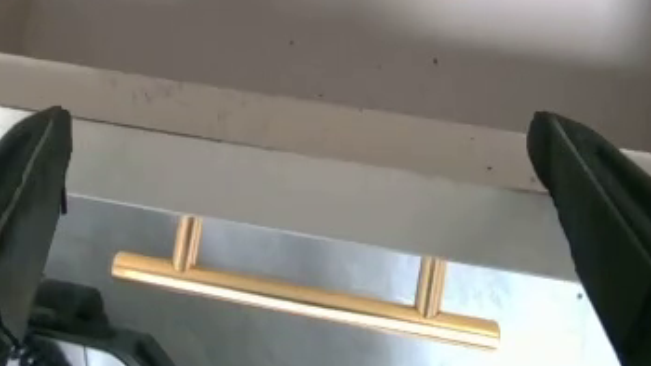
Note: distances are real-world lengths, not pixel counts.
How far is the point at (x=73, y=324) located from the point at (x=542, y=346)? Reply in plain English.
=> Approximately 459 millimeters.
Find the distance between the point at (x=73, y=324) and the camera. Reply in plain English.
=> 489 millimeters or so.
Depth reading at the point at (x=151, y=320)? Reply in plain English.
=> The camera is 666 millimeters from the point at (x=151, y=320).
